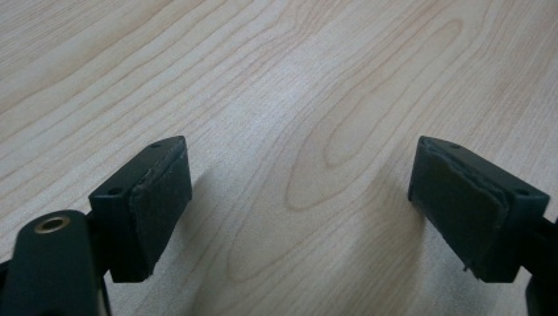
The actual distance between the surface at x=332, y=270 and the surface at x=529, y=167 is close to 89 mm.
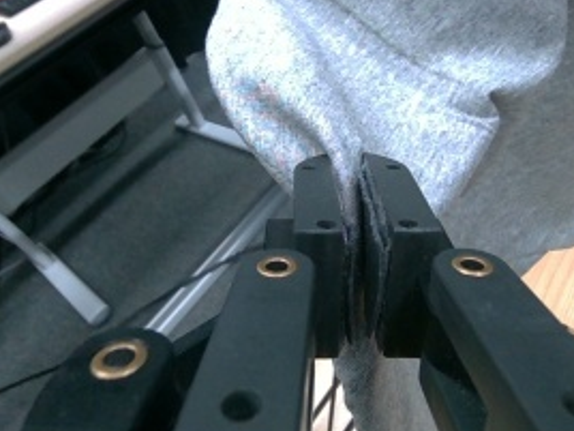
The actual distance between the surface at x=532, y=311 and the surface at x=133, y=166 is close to 1944 mm.
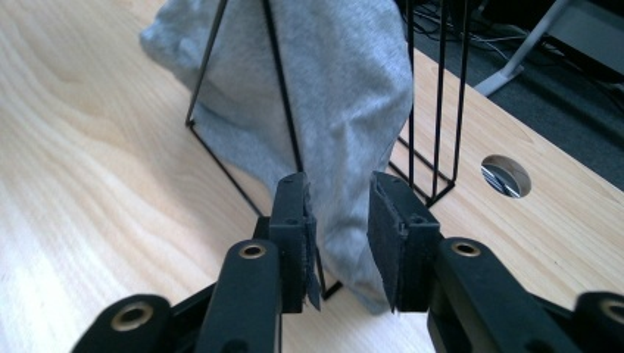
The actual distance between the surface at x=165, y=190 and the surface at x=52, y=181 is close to 84 mm.
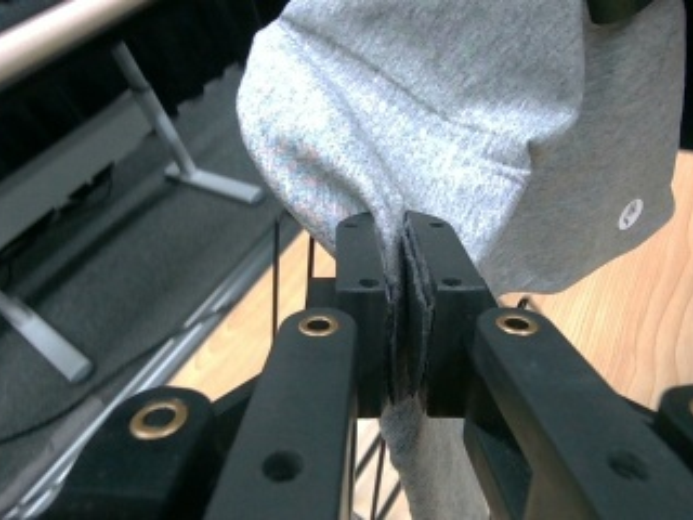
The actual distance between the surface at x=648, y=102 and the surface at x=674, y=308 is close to 272 mm.
